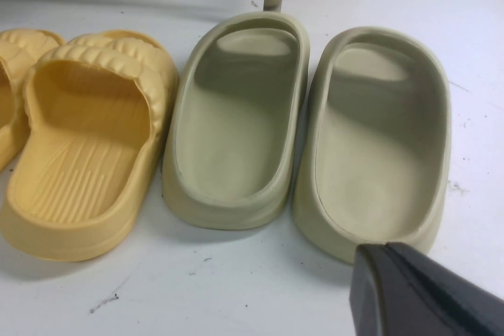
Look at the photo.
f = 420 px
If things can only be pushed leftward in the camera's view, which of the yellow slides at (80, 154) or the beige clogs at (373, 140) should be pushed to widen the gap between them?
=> the yellow slides
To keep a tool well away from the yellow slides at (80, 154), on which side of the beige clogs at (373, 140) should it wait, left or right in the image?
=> right
